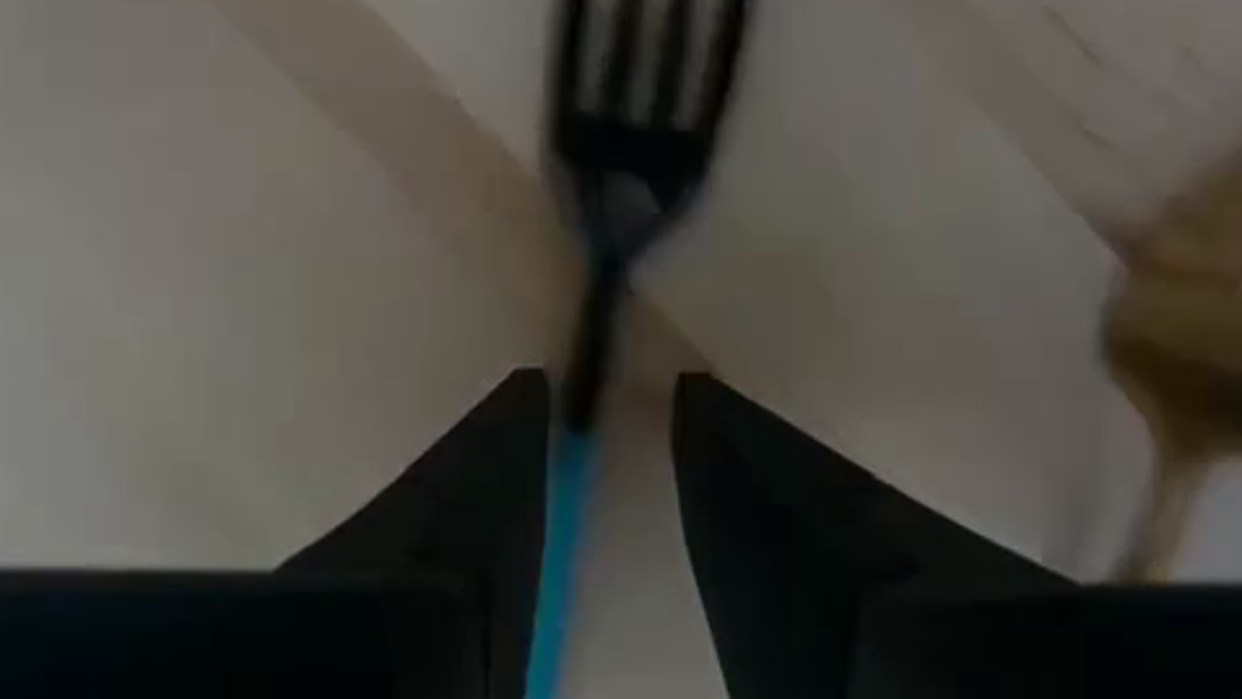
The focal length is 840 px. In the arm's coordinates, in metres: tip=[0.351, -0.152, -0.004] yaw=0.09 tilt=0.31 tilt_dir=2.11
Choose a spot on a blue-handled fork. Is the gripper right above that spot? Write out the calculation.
Blue-handled fork: at (627, 136)
Spot straight below the gripper: (628, 408)
Error right in the picture ~ 0.000 m
Error up in the picture ~ 0.037 m
Picture right, in the arm's axes = (cos(yaw), sin(yaw)) = (cos(0.09), sin(0.09)) = (0.996, 0.090)
Picture up, in the arm's axes = (-sin(yaw), cos(yaw)) = (-0.090, 0.996)
Move = error right * picture right + error up * picture up = 0.000 * (0.996, 0.090) + 0.037 * (-0.090, 0.996) = (-0.003, 0.037) m
Target = tip + move = (0.351, -0.152) + (-0.003, 0.037) = (0.348, -0.115) m
Length of the move = sqrt((-0.003)**2 + 0.037**2) = 0.037 m
Lined up (within 0.02 m)? 0.037 >= 0.02, so no
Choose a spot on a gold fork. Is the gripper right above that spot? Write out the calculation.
Gold fork: at (1232, 331)
Spot straight below the gripper: (628, 408)
Error right in the picture ~ 0.075 m
Error up in the picture ~ 0.011 m
Picture right, in the arm's axes = (cos(yaw), sin(yaw)) = (cos(0.09), sin(0.09)) = (0.996, 0.090)
Picture up, in the arm's axes = (-sin(yaw), cos(yaw)) = (-0.090, 0.996)
Move = error right * picture right + error up * picture up = 0.075 * (0.996, 0.090) + 0.011 * (-0.090, 0.996) = (0.074, 0.018) m
Target = tip + move = (0.351, -0.152) + (0.074, 0.018) = (0.425, -0.134) m
Length of the move = sqrt(0.074**2 + 0.018**2) = 0.076 m
Lined up (within 0.02 m)? 0.076 >= 0.02, so no
